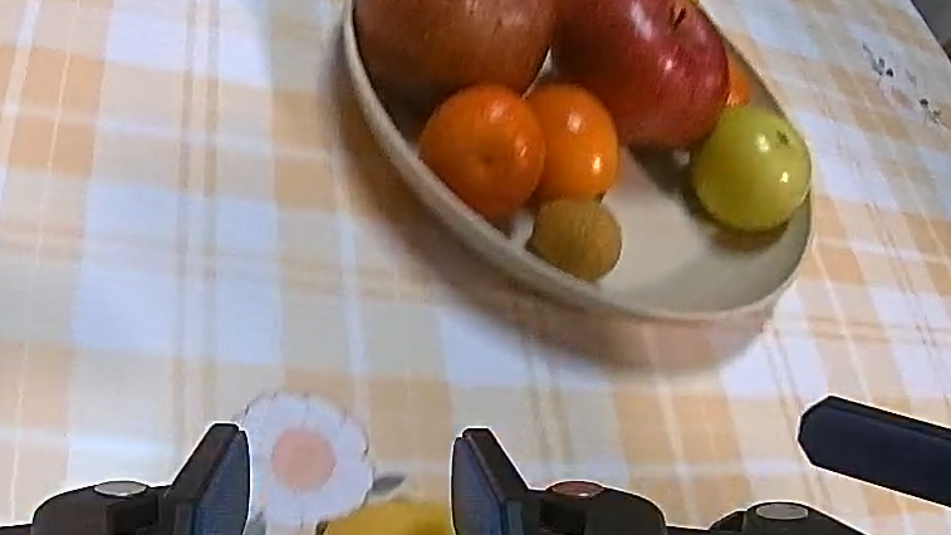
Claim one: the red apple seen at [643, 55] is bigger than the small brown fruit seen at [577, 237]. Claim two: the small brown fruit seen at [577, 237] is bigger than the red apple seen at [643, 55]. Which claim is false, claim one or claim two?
claim two
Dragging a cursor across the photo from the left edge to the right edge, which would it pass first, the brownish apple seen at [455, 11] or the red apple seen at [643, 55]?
the brownish apple
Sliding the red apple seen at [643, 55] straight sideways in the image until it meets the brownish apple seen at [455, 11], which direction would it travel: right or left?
left
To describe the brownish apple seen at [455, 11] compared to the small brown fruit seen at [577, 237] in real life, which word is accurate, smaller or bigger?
bigger
